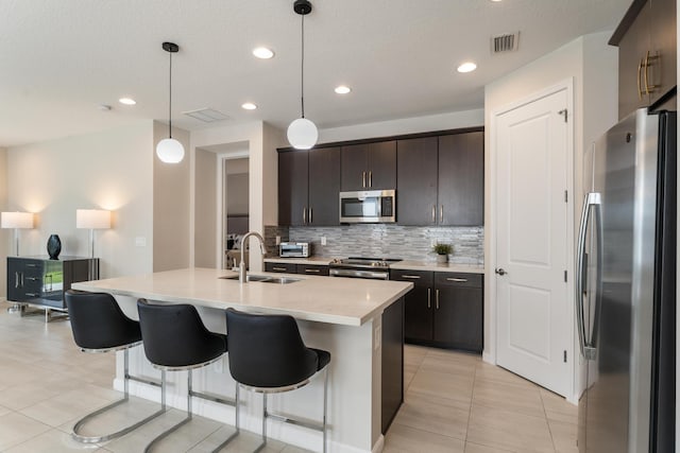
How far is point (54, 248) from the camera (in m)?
5.059
